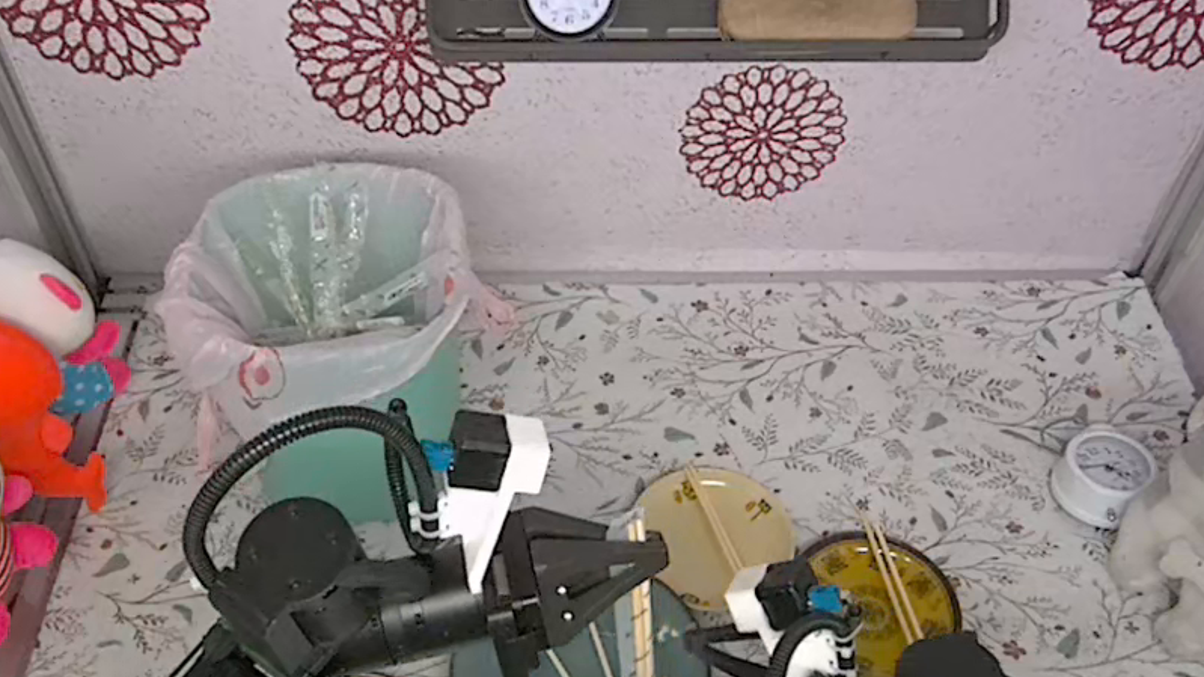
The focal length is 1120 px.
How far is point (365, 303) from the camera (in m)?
0.930
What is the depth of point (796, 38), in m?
0.919
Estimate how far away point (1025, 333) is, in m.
1.199
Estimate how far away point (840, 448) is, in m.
1.096
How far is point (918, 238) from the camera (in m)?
1.261
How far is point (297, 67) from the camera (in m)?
1.074
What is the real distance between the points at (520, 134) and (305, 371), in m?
0.423
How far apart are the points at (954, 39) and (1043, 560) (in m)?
0.469
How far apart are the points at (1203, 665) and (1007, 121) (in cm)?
54.6
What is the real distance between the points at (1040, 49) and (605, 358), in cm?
51.7
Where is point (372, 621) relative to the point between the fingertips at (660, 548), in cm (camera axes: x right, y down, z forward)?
-15.4, 3.3, -3.8
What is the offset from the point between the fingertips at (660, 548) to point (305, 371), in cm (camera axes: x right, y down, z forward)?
-24.7, -10.1, 20.5
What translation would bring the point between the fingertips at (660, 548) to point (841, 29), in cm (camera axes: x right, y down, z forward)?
17.1, -38.2, 29.3
